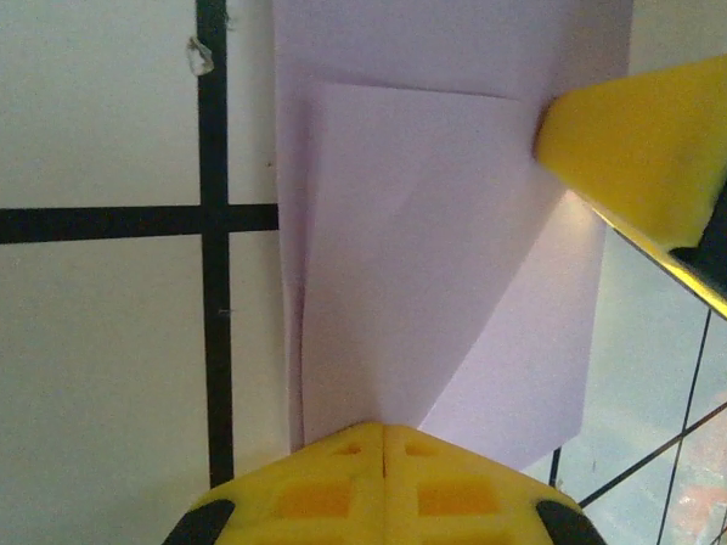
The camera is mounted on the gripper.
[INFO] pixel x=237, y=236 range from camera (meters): 0.070
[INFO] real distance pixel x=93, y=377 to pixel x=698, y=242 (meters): 0.093
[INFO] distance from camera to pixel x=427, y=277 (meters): 0.094
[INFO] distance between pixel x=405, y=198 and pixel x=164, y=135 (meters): 0.041
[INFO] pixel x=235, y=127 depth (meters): 0.066
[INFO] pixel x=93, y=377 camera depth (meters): 0.063
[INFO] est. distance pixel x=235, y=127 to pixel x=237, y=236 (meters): 0.015
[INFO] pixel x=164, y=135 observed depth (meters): 0.062
